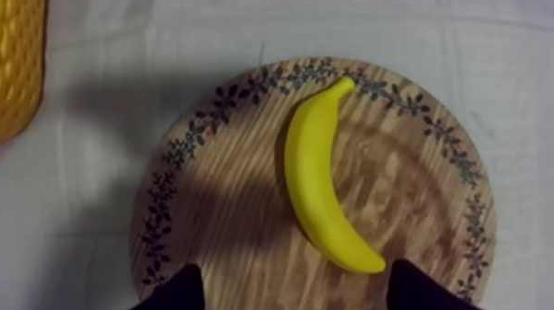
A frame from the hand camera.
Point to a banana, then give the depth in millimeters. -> 322,179, 275 mm
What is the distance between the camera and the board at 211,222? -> 292 mm
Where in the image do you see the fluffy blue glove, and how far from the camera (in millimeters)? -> I can't answer that: there isn't a fluffy blue glove in the photo.
